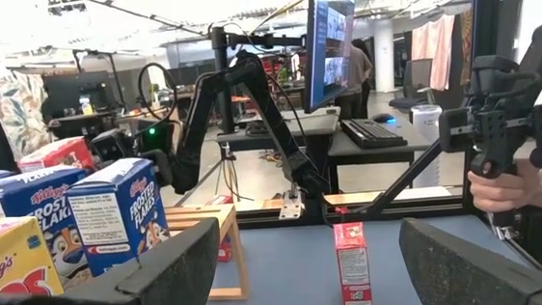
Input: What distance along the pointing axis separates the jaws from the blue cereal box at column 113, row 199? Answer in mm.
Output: 114 millimeters
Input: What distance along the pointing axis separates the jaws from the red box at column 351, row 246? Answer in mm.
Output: 263 millimeters
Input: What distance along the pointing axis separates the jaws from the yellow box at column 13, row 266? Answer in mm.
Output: 47 millimeters
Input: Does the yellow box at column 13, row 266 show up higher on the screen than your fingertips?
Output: No
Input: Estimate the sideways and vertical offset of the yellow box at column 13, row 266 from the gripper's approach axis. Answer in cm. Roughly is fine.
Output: 16 centimeters left / 5 centimeters down
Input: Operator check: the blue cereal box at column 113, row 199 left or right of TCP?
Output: Left
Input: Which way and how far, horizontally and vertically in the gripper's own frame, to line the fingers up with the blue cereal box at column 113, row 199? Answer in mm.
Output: 136 millimeters left / 39 millimeters down
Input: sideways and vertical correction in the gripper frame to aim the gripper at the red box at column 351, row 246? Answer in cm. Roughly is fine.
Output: 8 centimeters right / 17 centimeters down
